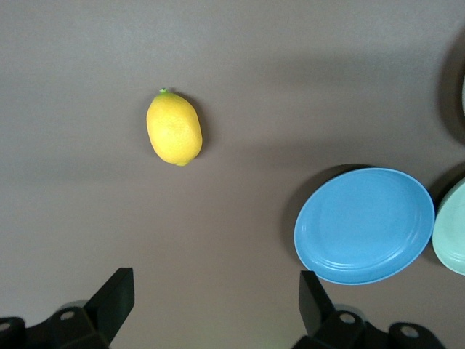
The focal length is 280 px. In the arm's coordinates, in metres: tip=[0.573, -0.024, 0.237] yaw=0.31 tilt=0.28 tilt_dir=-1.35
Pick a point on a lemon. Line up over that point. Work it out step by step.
Lemon: pixel (173, 126)
Where the gripper would land: (231, 159)
Offset right in the image ≈ -0.062 m
Offset up in the image ≈ 0.058 m
Image right, in the arm's axes = (cos(yaw), sin(yaw)) = (cos(0.31), sin(0.31)) = (0.952, 0.305)
Image up, in the arm's axes = (-sin(yaw), cos(yaw)) = (-0.305, 0.952)
Move = offset right × image right + offset up × image up = -0.062 × (0.952, 0.305) + 0.058 × (-0.305, 0.952) = (-0.077, 0.036) m
Target = tip + move = (0.573, -0.024) + (-0.077, 0.036) = (0.496, 0.012) m
Distance to move = √((-0.077)² + 0.036²) = 0.085 m
Lined up before the move (within 0.02 m)? 0.085 ≥ 0.02, so no
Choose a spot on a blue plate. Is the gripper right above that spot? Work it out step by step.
Blue plate: pixel (365, 225)
Where the gripper would land: (231, 159)
Offset right in the image ≈ 0.199 m
Offset up in the image ≈ -0.105 m
Image right, in the arm's axes = (cos(yaw), sin(yaw)) = (cos(0.31), sin(0.31)) = (0.952, 0.305)
Image up, in the arm's axes = (-sin(yaw), cos(yaw)) = (-0.305, 0.952)
Move = offset right × image right + offset up × image up = 0.199 × (0.952, 0.305) + (-0.105) × (-0.305, 0.952) = (0.221, -0.039) m
Target = tip + move = (0.573, -0.024) + (0.221, -0.039) = (0.794, -0.063) m
Distance to move = √(0.221² + (-0.039)²) = 0.224 m
Lined up (within 0.02 m)? 0.224 ≥ 0.02, so no
